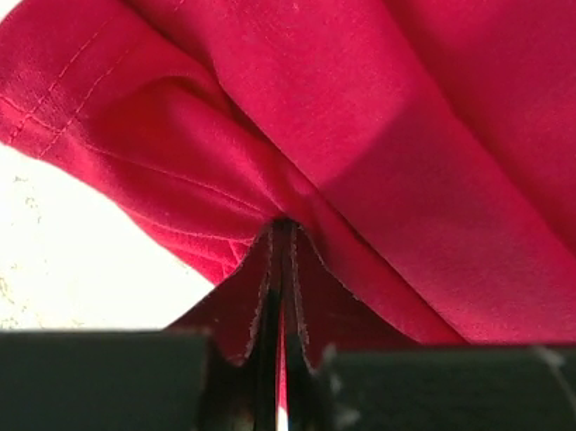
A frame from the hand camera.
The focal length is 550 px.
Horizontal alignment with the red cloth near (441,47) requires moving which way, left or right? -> Right.
